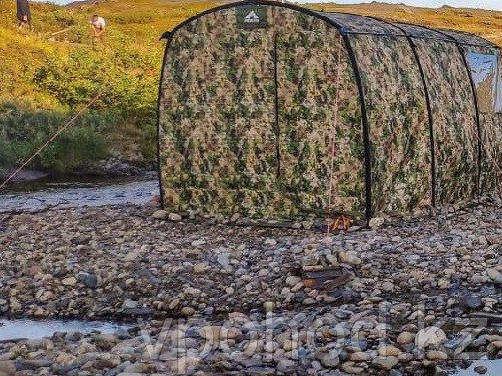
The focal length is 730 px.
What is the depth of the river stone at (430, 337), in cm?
804.7
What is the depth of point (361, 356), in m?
7.480
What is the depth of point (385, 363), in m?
7.414
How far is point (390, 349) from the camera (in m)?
7.672
